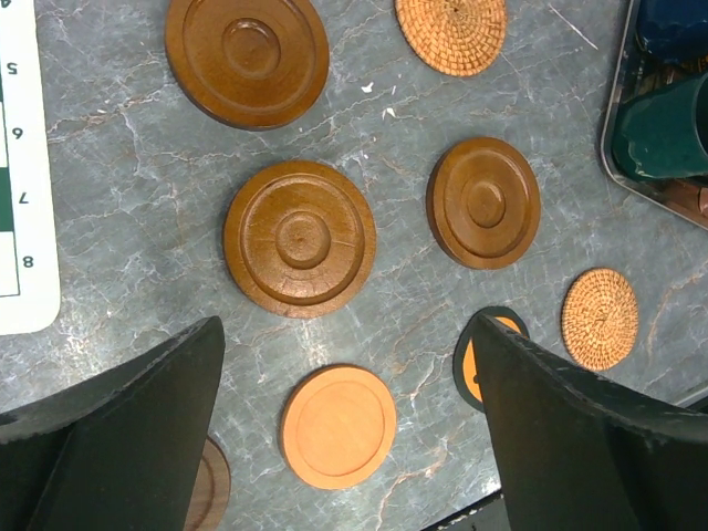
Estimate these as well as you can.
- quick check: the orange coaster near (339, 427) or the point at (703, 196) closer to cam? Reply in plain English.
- The orange coaster near (339, 427) is the nearer one.
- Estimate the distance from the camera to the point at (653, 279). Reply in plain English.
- About 49.1 cm.
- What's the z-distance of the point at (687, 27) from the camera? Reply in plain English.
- It's 43.8 cm away.
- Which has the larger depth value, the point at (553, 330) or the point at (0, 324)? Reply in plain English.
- My answer is the point at (553, 330).
